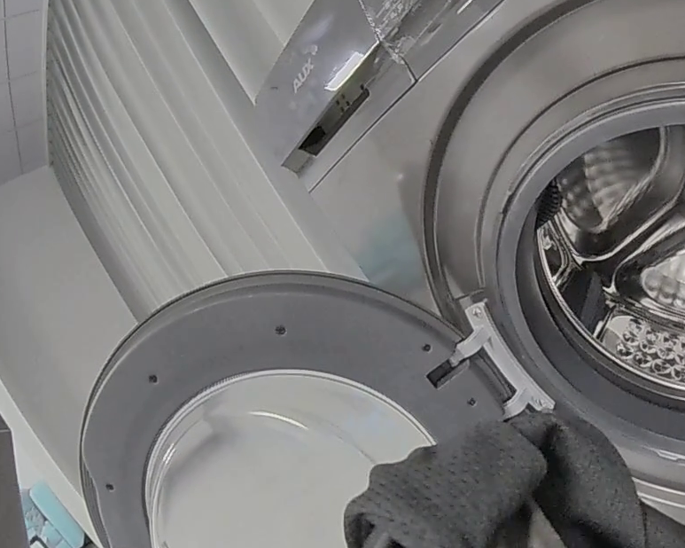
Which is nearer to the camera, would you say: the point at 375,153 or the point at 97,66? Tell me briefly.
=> I'd say the point at 375,153.
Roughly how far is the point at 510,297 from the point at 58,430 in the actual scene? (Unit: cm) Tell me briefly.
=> Around 372.4 cm.
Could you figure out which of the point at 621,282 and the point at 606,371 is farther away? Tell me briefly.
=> The more distant is the point at 621,282.
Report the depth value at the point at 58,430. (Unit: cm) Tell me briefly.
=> Looks like 314.5 cm.
